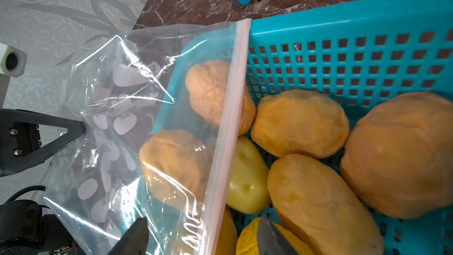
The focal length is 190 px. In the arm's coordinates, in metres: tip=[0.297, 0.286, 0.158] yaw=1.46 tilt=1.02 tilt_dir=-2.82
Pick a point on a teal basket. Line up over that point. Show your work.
Teal basket: pixel (366, 50)
Spot straight below the gripper: (277, 218)
Gap right in the picture: about 0.102 m
Gap up in the picture: about 0.109 m
Picture right, in the arm's axes = (cos(yaw), sin(yaw)) = (cos(1.46), sin(1.46)) = (0.111, 0.994)
Picture up, in the arm's axes = (-sin(yaw), cos(yaw)) = (-0.994, 0.111)
Move = gap right * picture right + gap up * picture up = 0.102 * (0.111, 0.994) + 0.109 * (-0.994, 0.111) = (-0.097, 0.113) m
New position = tip + move = (0.297, 0.286) + (-0.097, 0.113) = (0.200, 0.399) m
Distance to move = sqrt((-0.097)^2 + 0.113^2) = 0.149 m
Lined up before the move (within 0.02 m)? 0.149 >= 0.02, so no
